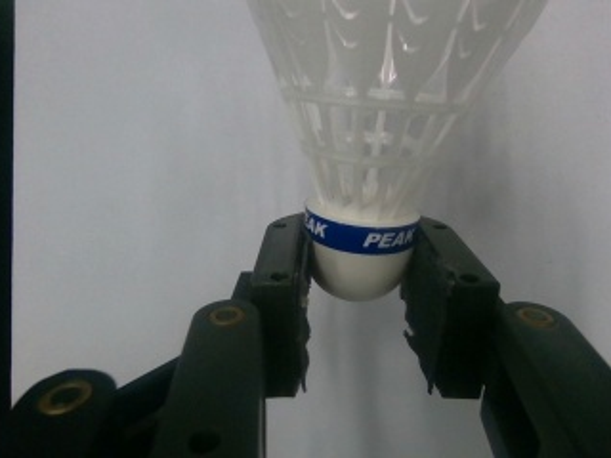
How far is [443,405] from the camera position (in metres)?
0.145

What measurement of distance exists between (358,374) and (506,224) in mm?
76

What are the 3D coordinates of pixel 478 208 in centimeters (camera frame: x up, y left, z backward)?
(0.7, -6.3, -14.9)

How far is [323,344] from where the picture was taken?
0.485 feet

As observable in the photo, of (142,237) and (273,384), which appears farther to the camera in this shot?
(142,237)

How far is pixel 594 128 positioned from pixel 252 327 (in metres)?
0.152

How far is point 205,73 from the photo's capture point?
0.506 ft

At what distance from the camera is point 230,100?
153 millimetres

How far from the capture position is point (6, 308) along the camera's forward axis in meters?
0.157

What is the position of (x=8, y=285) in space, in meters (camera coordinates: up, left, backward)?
(-0.021, 0.112, -0.157)

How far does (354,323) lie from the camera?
14.8 cm

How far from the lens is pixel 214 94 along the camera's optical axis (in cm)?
15.4

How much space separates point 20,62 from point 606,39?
0.220 m

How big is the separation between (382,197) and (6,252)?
0.506ft

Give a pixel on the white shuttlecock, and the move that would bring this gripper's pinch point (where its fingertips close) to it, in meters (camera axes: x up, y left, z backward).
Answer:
(359, 144), offset (0.019, 0.003, 0.050)

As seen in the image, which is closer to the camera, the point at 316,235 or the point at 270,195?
the point at 316,235

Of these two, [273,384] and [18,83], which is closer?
[273,384]

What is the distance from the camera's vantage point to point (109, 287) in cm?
15.1
